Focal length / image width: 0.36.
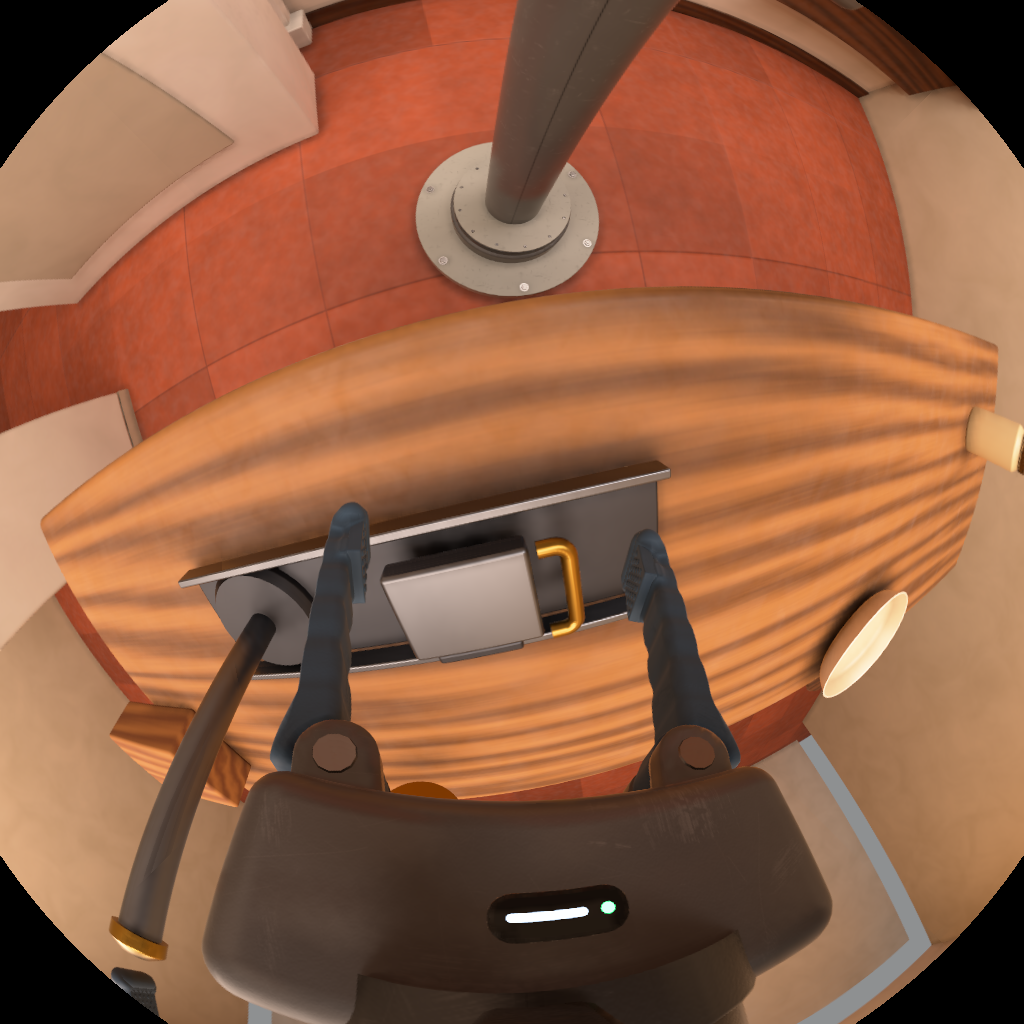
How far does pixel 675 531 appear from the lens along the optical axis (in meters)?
0.298

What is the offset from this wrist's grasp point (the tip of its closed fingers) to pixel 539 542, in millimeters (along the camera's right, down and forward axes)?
(22, 3, 53)

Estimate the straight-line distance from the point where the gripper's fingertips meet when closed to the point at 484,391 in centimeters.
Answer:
11.2

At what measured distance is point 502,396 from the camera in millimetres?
237

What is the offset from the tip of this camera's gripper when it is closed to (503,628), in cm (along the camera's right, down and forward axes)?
(-0.1, 6.7, 7.8)

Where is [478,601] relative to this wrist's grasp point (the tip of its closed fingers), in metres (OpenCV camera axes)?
(-0.017, 0.044, 0.066)

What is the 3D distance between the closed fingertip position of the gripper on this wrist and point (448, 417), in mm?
107

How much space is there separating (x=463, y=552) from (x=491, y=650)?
3.20 inches

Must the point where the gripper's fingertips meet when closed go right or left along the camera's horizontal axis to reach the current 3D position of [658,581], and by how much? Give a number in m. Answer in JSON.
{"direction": "right", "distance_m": 0.064}

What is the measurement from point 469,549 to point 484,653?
0.084m

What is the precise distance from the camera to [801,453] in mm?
282

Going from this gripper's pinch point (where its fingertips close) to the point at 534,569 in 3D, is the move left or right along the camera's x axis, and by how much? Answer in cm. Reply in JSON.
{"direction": "right", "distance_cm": 2.3}

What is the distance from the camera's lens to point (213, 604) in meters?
0.269

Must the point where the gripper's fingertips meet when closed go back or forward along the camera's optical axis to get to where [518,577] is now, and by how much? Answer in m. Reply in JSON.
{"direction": "forward", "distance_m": 0.061}

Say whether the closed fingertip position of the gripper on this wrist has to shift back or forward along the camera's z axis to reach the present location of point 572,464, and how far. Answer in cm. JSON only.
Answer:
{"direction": "forward", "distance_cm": 8.7}

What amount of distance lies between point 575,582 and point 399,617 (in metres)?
0.122

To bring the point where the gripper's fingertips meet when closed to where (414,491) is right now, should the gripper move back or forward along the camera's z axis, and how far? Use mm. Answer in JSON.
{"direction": "forward", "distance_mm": 82}

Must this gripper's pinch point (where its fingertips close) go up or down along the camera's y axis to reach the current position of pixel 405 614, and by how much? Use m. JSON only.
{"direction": "down", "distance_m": 0.054}

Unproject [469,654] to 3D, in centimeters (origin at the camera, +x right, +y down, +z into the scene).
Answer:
(-3.2, 10.6, 26.2)

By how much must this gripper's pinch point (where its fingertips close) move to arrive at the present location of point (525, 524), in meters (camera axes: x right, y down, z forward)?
(0.015, -0.007, 0.093)
